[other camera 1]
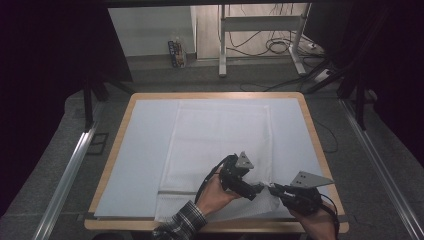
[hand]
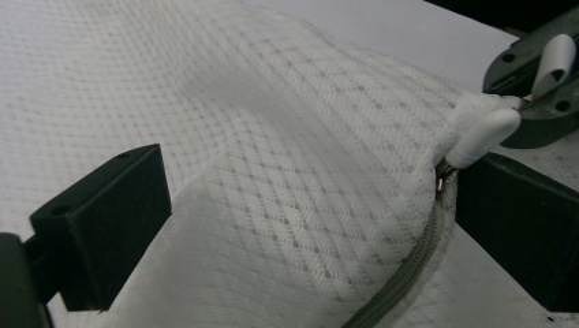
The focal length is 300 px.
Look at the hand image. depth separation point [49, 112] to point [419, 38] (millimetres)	62
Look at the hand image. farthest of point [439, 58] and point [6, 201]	point [439, 58]
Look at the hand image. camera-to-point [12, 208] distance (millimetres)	141
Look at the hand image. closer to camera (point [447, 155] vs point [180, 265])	point [447, 155]
